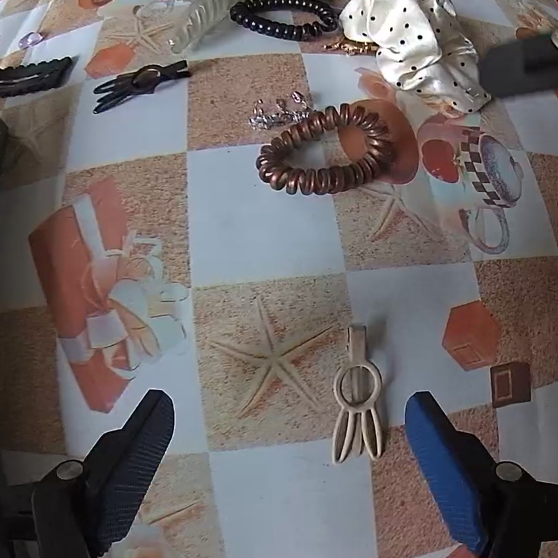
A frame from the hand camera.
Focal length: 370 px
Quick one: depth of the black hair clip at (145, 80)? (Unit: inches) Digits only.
6.4

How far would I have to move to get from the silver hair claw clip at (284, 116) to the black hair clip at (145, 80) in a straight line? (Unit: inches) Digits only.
3.1

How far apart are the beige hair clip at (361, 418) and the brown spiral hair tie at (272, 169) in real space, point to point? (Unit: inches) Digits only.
4.2

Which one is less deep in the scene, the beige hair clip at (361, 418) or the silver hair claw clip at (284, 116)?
beige hair clip

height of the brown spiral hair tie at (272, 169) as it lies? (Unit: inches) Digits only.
0.8

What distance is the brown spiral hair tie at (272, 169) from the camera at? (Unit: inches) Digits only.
5.8

